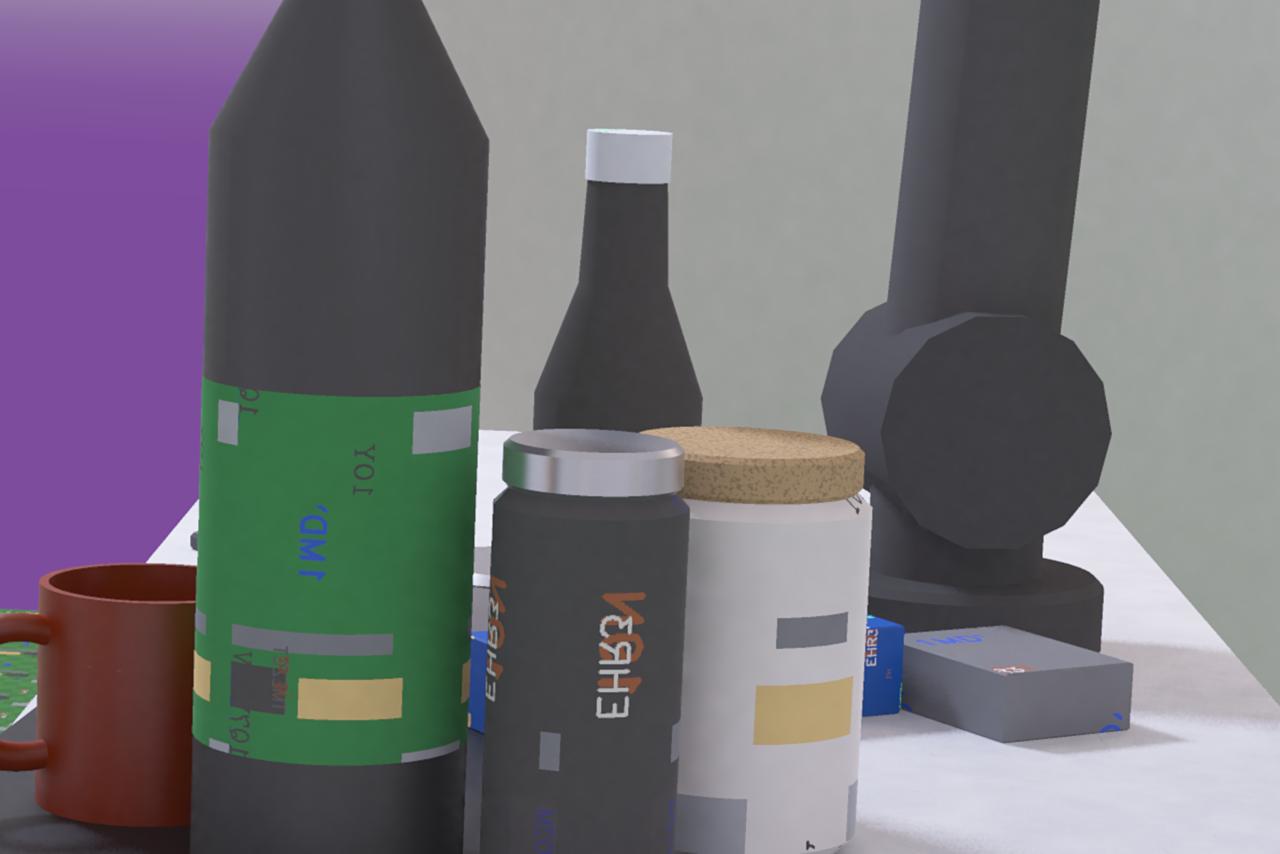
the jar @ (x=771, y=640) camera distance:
44 in
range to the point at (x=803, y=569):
44 in
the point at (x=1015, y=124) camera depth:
57 in
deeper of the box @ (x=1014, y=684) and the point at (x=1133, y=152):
The point at (x=1133, y=152)
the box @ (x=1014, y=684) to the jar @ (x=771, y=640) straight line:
10 in
